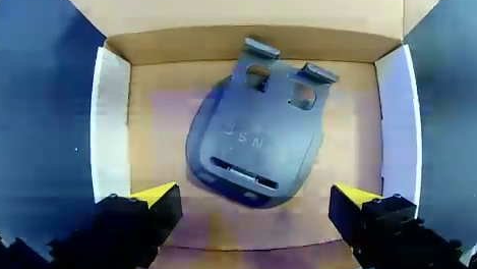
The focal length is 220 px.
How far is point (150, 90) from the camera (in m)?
0.134
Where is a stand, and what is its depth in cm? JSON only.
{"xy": [255, 129], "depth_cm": 11.4}
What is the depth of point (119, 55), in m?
0.121
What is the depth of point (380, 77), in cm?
13.7
